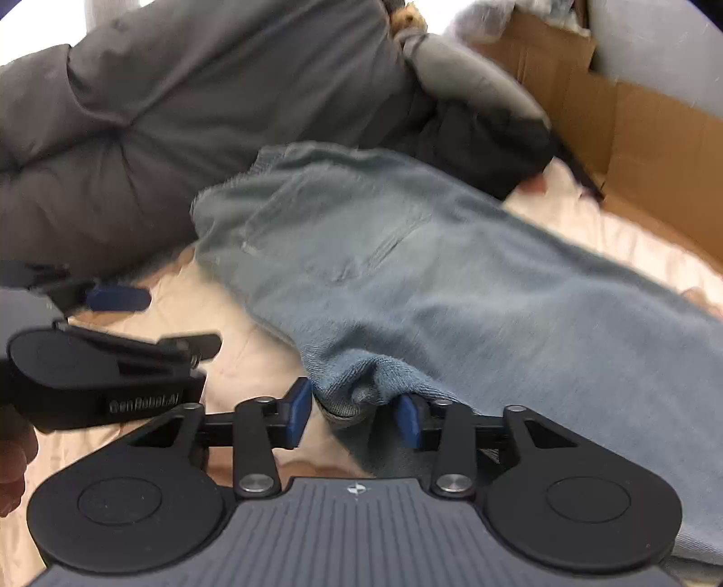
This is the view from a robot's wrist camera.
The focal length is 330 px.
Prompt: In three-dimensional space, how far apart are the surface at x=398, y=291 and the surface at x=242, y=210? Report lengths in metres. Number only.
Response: 0.201

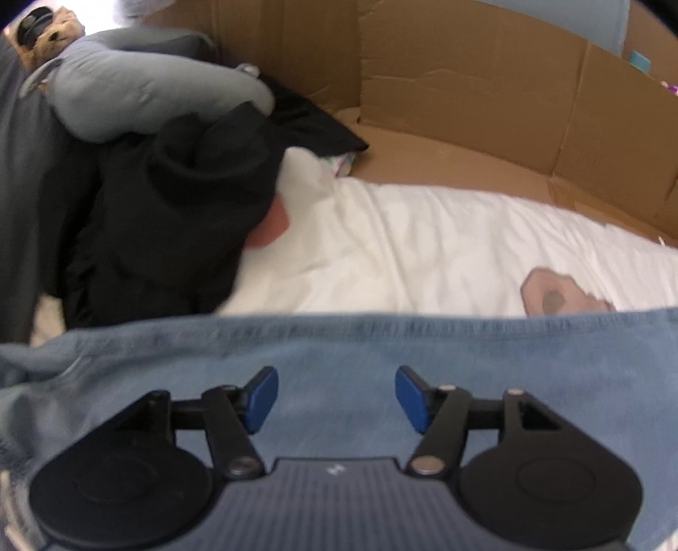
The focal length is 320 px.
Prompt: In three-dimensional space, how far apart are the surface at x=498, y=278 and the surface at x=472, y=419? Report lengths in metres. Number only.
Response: 0.180

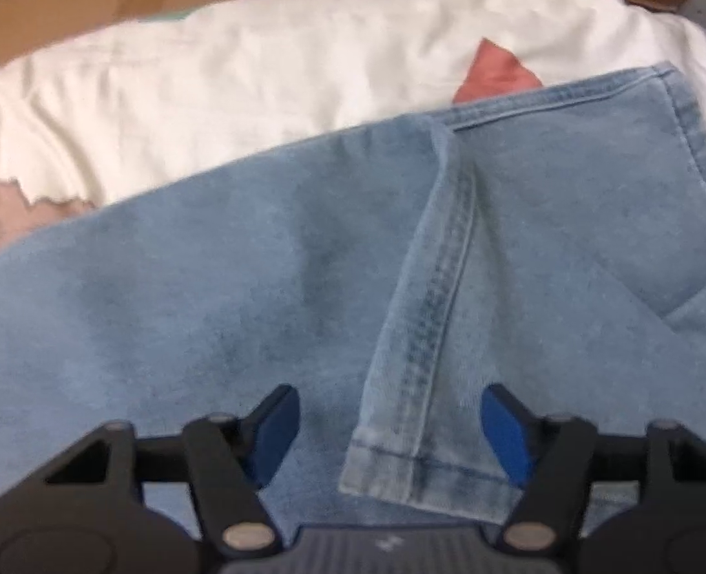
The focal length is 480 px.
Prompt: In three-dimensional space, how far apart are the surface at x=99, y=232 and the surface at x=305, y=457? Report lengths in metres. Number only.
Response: 0.130

